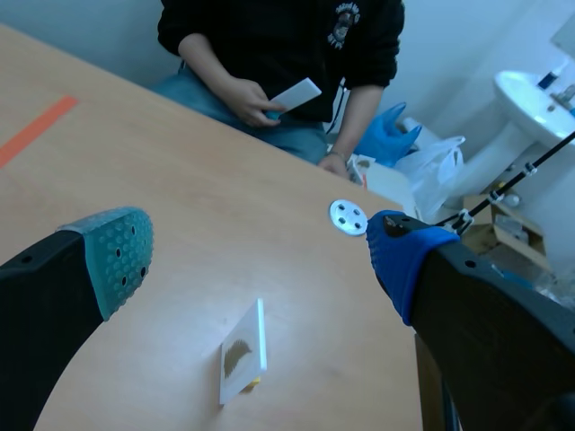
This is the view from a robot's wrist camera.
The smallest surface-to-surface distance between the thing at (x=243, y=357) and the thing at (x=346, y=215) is 10.5 inches.
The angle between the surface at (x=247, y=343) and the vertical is 5 deg.
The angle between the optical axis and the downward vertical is 44 deg.
